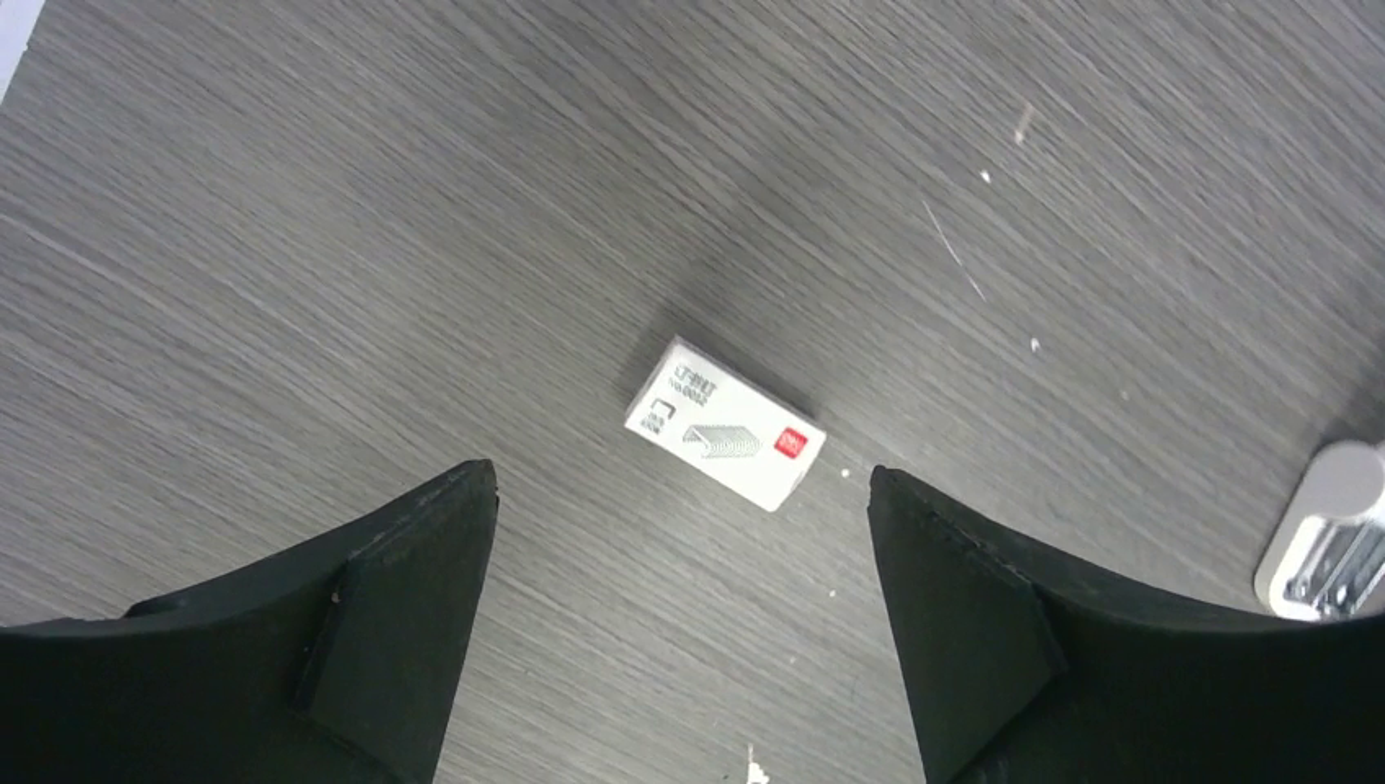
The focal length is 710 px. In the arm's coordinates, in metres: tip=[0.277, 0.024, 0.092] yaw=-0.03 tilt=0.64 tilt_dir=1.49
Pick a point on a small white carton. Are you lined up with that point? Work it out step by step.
Small white carton: pixel (699, 412)
Where the gripper would land if lowered vertically: (672, 404)
Gap right in the image: about 0.008 m
Gap up in the image: about -0.003 m
Image right, in the arm's axes = (cos(yaw), sin(yaw)) = (cos(-0.03), sin(-0.03)) = (1.000, -0.030)
Image up, in the arm's axes = (-sin(yaw), cos(yaw)) = (0.030, 1.000)
Move = gap right * image right + gap up * image up = 0.008 * (1.000, -0.030) + (-0.003) * (0.030, 1.000) = (0.008, -0.003) m
Goal = tip + move = (0.277, 0.024) + (0.008, -0.003) = (0.285, 0.021) m
Length of the move = sqrt(0.008^2 + (-0.003)^2) = 0.009 m
Lined up (within 0.02 m)? 0.009 < 0.02, so yes
